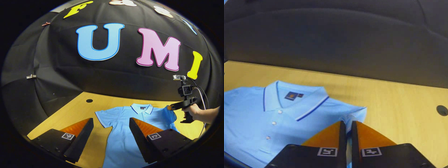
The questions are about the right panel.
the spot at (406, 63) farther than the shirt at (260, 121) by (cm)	5.9
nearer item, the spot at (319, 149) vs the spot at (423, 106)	spot at (319, 149)
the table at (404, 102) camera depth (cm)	26.8
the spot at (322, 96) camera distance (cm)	26.5
